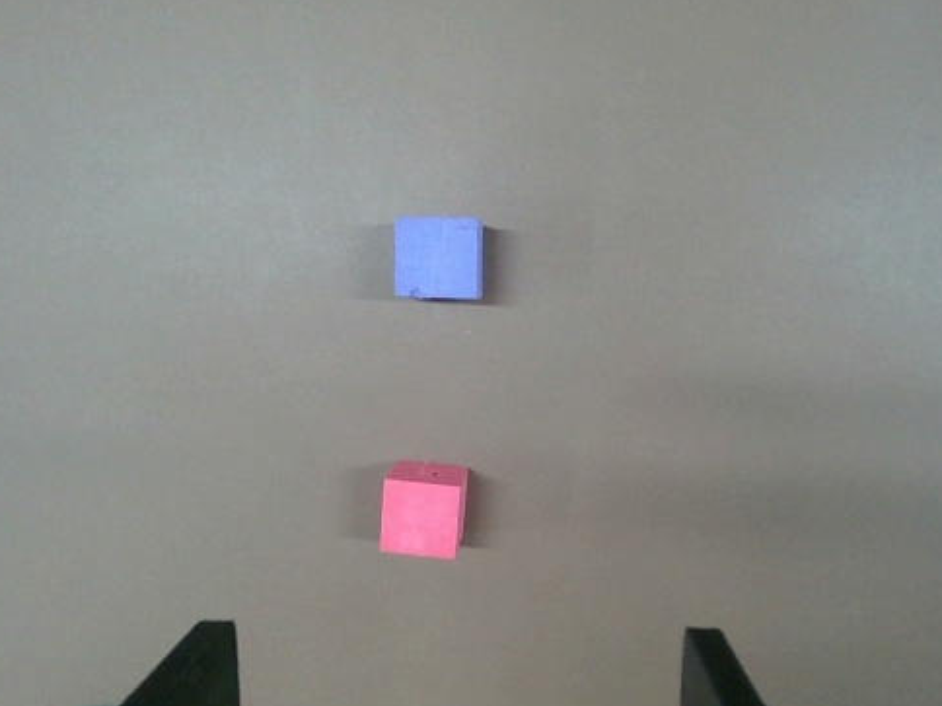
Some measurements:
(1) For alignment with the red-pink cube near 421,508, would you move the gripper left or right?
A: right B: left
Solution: B: left
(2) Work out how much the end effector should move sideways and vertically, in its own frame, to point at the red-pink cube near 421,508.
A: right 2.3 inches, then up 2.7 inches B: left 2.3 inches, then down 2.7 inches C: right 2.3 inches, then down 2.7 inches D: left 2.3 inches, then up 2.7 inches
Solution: B: left 2.3 inches, then down 2.7 inches
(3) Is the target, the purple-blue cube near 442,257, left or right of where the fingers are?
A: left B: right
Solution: A: left
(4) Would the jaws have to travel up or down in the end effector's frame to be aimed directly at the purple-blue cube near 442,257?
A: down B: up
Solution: B: up
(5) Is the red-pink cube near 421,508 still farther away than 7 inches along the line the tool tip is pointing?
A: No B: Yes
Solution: B: Yes
